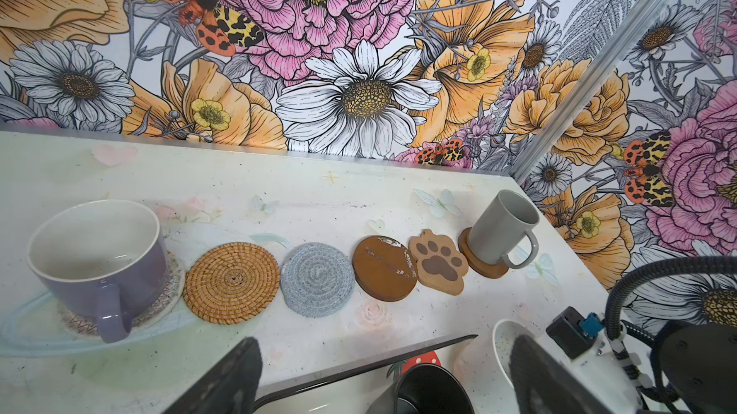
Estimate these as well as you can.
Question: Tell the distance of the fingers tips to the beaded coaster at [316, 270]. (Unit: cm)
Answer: 33.1

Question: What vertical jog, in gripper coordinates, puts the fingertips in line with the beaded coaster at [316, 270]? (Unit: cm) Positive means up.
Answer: -18.5

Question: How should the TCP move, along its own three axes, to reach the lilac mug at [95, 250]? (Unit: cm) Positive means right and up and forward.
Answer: (-30.6, -9.4, 18.2)

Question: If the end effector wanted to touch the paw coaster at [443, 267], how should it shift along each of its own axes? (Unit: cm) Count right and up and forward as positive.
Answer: (10.4, -24.2, 32.8)

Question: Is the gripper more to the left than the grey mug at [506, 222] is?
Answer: yes

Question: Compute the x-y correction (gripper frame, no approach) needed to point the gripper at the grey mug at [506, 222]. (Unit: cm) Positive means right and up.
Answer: (20.8, -16.3)

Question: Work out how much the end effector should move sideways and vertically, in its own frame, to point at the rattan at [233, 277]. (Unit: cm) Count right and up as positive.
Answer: (-19.5, -16.2)

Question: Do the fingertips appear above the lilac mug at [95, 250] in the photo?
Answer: no

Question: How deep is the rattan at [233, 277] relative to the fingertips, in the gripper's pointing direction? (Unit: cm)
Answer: 21.8

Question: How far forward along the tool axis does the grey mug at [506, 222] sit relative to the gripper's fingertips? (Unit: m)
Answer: 0.342

